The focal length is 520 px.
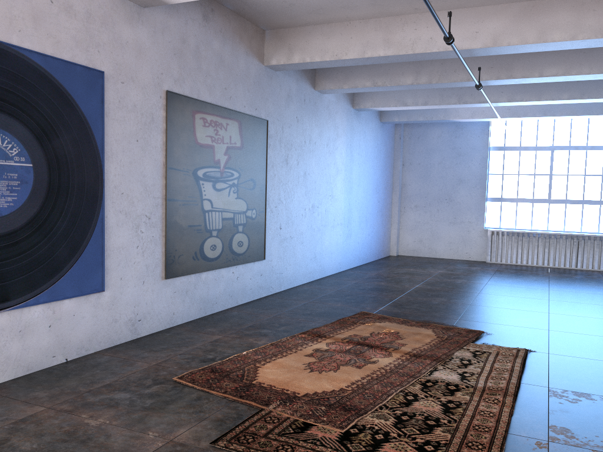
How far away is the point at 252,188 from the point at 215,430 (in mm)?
4546

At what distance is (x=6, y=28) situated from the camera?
407 cm

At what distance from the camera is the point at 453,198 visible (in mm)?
13934

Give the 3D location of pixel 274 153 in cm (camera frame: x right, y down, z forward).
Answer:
(-77, -131, 810)

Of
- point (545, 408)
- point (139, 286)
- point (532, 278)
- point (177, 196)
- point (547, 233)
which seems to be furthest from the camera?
point (547, 233)

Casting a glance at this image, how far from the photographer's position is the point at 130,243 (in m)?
5.42

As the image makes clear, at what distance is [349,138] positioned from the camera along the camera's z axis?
1106 cm

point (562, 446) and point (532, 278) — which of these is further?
point (532, 278)

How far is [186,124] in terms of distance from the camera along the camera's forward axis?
6117mm

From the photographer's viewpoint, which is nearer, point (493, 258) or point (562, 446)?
point (562, 446)

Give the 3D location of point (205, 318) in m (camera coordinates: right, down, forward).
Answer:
(-1.48, 1.02, 6.55)

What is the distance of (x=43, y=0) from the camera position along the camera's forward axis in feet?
14.3

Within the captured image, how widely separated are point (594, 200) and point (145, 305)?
1118 cm

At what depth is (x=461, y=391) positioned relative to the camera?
4.26 metres

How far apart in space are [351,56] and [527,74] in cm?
285

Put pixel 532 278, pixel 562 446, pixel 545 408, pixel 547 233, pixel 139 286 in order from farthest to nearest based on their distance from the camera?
1. pixel 547 233
2. pixel 532 278
3. pixel 139 286
4. pixel 545 408
5. pixel 562 446

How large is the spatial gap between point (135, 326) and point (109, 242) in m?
0.99

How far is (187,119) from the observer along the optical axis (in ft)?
20.1

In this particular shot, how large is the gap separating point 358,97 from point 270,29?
12.6 ft

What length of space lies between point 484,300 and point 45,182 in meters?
6.44

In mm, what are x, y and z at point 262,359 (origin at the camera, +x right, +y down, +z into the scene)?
(-569, 1150, 4894)

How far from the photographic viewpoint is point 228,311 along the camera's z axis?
698 centimetres
